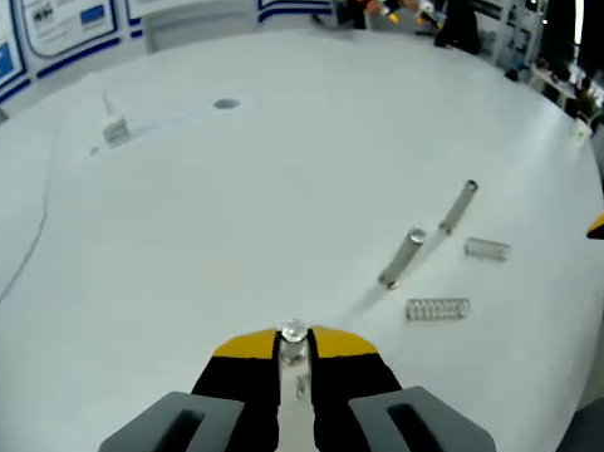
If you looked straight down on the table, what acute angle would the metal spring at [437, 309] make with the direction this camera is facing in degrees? 90 degrees
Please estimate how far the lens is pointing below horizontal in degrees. 51 degrees
